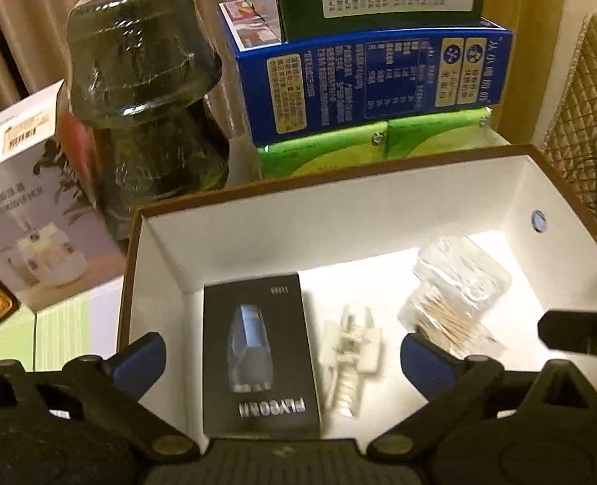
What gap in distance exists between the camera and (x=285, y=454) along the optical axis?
58mm

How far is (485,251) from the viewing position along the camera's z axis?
35.7 centimetres

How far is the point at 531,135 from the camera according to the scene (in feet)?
2.836

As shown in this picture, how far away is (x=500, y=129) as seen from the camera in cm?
79.0

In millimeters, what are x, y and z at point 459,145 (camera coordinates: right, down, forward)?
(177, -106, 379)

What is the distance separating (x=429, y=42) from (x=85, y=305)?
42.6 cm

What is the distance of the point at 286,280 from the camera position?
0.301 meters

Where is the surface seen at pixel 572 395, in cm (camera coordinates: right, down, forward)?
(6.8, 3.7, 6.9)

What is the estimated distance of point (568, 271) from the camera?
26.4 cm

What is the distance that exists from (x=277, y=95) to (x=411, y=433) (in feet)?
0.955

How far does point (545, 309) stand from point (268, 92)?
0.323 m

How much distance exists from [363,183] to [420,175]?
0.049 m

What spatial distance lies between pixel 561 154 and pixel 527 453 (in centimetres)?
94.5

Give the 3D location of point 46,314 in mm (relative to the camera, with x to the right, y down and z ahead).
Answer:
(-276, 79, 344)

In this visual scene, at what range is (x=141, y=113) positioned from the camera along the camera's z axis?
235mm

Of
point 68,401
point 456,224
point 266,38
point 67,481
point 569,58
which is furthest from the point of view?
point 569,58

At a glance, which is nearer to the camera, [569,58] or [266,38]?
[266,38]

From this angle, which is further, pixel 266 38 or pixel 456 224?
pixel 456 224

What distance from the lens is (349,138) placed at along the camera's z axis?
0.350 meters

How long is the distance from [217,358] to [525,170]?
1.019ft

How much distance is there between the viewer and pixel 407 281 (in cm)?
34.3

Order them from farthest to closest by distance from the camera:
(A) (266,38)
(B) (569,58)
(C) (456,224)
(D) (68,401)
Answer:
(B) (569,58) → (C) (456,224) → (A) (266,38) → (D) (68,401)

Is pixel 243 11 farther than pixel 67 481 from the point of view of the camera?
Yes
